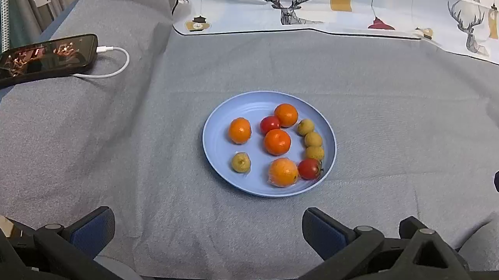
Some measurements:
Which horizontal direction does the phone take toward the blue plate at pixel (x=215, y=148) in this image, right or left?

right

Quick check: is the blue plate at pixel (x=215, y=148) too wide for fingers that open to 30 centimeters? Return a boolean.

False

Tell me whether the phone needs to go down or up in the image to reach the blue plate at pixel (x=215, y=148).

down

